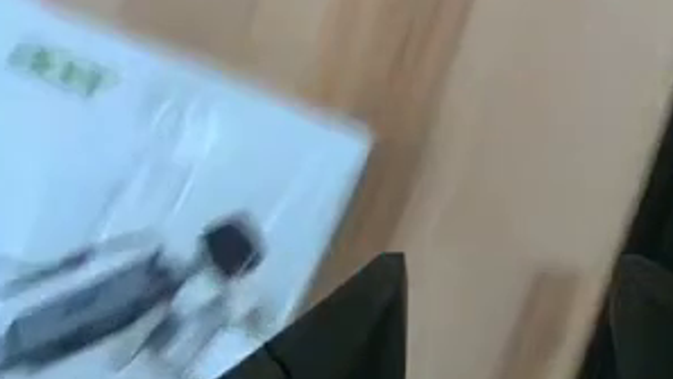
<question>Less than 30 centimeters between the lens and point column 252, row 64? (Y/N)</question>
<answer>Y.</answer>
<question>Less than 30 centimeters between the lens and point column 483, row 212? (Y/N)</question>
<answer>Y.</answer>
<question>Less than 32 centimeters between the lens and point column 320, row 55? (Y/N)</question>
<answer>Y.</answer>
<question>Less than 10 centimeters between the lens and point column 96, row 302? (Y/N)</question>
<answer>N.</answer>
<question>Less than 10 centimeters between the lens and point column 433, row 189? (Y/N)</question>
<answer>N.</answer>
